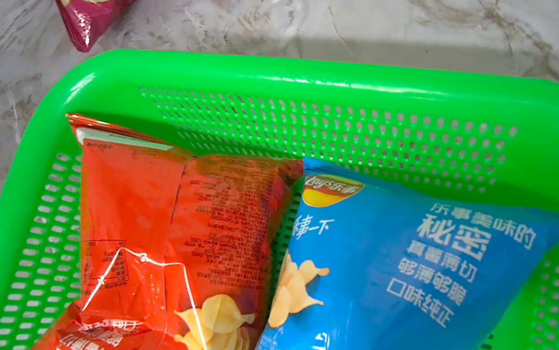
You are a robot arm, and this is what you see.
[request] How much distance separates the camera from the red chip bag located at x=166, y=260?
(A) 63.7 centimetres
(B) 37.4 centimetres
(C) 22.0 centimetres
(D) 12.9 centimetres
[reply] C
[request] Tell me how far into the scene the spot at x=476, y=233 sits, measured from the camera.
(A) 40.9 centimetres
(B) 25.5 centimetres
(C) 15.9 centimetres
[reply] C
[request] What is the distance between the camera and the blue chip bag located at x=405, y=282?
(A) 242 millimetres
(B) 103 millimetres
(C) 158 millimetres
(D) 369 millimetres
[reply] C
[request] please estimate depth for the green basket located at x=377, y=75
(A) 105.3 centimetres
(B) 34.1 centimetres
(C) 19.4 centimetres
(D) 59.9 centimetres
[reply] C
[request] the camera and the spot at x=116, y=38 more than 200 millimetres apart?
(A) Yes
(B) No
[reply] A
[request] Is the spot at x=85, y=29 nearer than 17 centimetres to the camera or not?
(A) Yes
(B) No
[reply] B
